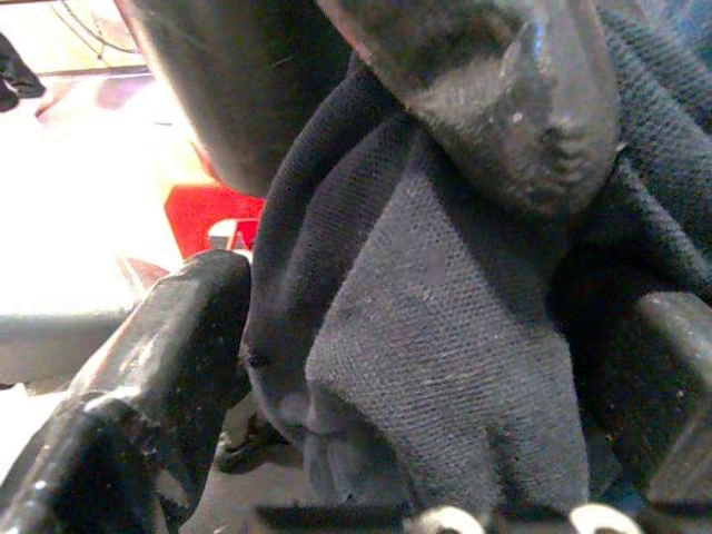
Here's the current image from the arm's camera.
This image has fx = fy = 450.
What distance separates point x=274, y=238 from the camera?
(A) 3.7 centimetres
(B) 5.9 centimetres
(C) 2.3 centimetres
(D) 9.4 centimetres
D

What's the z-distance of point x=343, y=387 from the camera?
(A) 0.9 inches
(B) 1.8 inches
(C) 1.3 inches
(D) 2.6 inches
D

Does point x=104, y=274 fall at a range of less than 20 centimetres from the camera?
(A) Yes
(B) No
B

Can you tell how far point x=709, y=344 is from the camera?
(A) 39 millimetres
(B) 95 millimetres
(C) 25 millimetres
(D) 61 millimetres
D

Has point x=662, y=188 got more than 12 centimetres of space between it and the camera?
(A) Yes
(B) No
B

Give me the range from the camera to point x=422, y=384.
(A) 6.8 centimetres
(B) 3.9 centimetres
A

